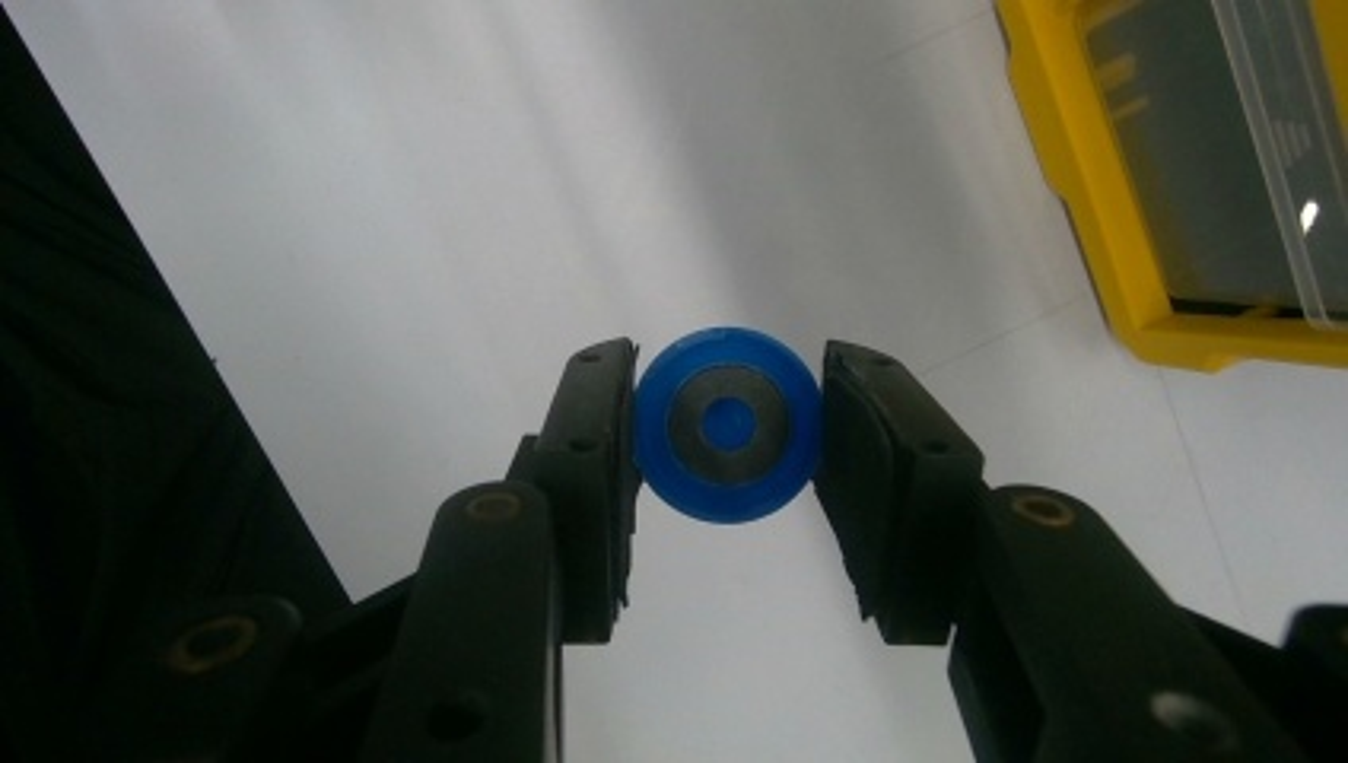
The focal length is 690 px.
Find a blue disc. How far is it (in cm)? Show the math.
Pixel: (726, 392)
Opposite edges: (728, 329), (728, 522)
Apparent size = 522 - 329 = 193 px
Real size ≈ 2.5 cm
Depth = focal length * real size / apparent size = 690 * 2.5 / 193 = 8.9 cm
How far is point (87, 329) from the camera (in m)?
0.31
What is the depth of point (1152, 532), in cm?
30.2
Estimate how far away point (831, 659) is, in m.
0.30
